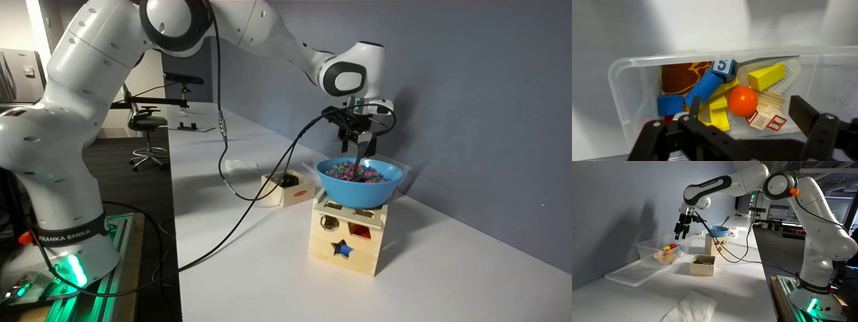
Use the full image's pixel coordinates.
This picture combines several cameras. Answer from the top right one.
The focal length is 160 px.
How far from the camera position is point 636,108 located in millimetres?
178

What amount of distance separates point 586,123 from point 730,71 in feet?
0.88

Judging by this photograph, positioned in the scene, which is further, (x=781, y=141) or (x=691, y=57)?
(x=691, y=57)

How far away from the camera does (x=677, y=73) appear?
0.795 ft

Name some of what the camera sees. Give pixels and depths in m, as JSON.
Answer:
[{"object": "smooth round ball", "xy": [742, 102], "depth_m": 0.260}, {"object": "blue cylinder", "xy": [704, 87], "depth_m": 0.233}, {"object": "dark spoon", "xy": [736, 68], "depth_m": 0.257}]

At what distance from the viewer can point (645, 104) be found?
7.90 inches

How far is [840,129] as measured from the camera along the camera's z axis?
0.11 m

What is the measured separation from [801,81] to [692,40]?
0.23 m

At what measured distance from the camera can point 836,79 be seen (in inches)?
13.53

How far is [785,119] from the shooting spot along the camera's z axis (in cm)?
29.5

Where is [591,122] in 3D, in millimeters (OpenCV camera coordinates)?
(-217, 71, 287)

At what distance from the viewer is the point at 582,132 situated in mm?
293

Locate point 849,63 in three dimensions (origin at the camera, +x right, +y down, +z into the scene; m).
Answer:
(0.266, -0.037, 0.328)

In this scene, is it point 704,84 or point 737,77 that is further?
point 737,77

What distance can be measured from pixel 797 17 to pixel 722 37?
4.98 inches

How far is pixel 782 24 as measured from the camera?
267 millimetres

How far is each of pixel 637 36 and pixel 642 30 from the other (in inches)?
0.49

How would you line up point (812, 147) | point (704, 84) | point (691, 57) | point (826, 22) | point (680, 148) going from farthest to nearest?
point (826, 22), point (704, 84), point (691, 57), point (680, 148), point (812, 147)
